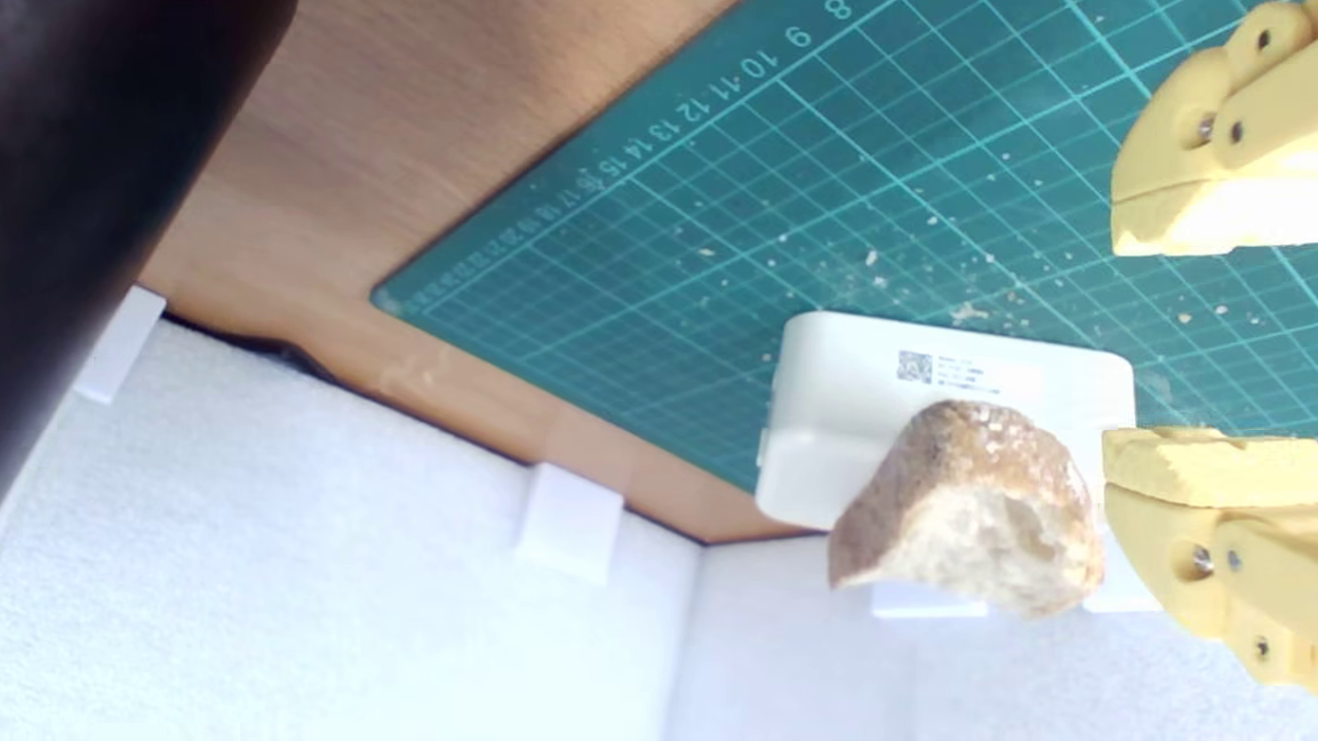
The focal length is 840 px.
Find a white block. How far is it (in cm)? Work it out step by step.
Location: (574, 508)
Endpoints: (559, 569), (580, 477)
Size in pixels = √((580 − 559)² + (569 − 477)²) = 94 px
Physical size ≈ 6.7 cm
Distance = focal length × physical size / size in pixels = 840 × 6.7 / 94 = 59.9 cm
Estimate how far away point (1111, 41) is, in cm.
21.6
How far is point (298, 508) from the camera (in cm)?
51.7
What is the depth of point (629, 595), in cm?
64.3
